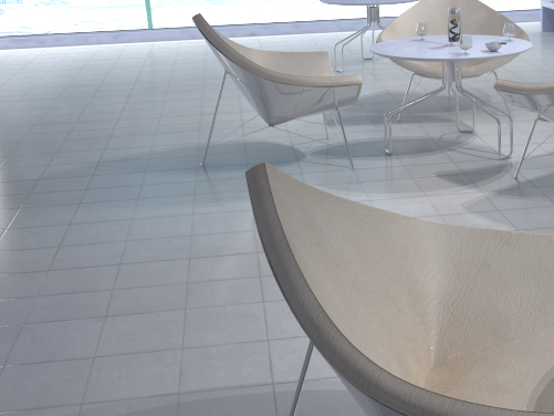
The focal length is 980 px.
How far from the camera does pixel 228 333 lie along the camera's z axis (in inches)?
120

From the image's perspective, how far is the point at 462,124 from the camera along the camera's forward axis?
18.1 feet

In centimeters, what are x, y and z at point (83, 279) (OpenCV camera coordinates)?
(-67, 24, 356)

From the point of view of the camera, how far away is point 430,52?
4675 millimetres

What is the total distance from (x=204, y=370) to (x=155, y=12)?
8851mm

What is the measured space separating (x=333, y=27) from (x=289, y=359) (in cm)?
724

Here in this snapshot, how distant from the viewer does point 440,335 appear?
87.0 inches

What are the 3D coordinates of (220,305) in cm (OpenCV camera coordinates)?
(-18, 31, 325)

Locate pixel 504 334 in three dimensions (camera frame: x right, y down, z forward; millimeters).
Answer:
(507, 283, 2176)

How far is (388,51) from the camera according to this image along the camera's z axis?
477cm

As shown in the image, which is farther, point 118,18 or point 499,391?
point 118,18

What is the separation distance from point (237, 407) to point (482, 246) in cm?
78

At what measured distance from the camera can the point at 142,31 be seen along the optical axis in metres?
9.64

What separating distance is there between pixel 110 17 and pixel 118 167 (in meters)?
6.53

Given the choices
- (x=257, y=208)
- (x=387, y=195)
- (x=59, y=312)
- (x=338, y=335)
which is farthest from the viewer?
(x=387, y=195)

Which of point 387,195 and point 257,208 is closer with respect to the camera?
point 257,208

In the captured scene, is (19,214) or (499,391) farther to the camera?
(19,214)

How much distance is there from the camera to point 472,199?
415 centimetres

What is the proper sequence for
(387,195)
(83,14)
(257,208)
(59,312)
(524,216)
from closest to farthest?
(257,208) → (59,312) → (524,216) → (387,195) → (83,14)

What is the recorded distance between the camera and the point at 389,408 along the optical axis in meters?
1.59

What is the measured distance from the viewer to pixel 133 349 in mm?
2985

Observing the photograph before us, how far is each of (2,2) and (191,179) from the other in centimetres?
718

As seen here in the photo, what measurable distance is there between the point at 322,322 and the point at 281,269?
0.49ft
